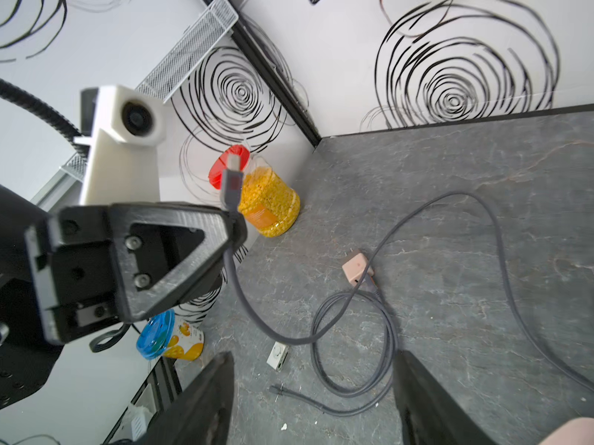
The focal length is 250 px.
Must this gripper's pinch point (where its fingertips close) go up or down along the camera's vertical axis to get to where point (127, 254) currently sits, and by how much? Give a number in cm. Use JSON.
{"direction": "up", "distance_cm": 3.3}

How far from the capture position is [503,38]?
35.6 cm

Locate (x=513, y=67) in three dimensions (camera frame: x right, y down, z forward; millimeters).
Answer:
(348, -232, 375)

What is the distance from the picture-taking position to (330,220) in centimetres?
54.3

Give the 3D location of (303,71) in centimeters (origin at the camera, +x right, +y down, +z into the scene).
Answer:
(1.9, -38.2, 67.3)

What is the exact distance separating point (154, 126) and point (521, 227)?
412mm

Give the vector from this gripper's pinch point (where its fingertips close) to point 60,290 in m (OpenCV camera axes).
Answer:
(-0.131, -0.017, 0.045)

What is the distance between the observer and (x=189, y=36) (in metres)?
0.55

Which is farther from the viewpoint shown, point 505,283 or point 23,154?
point 23,154

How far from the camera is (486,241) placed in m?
0.32

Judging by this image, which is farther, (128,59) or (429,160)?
(128,59)

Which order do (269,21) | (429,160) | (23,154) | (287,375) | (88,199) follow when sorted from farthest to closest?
(269,21) > (23,154) > (429,160) > (287,375) > (88,199)

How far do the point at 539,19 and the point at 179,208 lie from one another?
0.50 m

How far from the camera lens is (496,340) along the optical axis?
0.26 meters

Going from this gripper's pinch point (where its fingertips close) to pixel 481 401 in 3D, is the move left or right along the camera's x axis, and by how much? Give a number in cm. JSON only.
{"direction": "right", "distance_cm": 18.2}

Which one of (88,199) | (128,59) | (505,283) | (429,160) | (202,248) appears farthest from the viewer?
(128,59)

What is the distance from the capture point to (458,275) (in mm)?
318

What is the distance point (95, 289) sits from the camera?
5.94 inches

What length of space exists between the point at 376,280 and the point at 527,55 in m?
0.39

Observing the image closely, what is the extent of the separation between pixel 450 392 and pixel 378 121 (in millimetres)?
562

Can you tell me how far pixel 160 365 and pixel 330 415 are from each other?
520 millimetres

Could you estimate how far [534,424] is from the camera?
0.696 ft

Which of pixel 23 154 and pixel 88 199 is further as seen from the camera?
pixel 23 154

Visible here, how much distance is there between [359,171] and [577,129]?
1.151 feet

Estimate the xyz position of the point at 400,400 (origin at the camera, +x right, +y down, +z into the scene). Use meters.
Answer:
(0.039, 0.063, 0.092)

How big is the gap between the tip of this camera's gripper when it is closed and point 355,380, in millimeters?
292

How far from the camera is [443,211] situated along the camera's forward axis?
1.252 ft
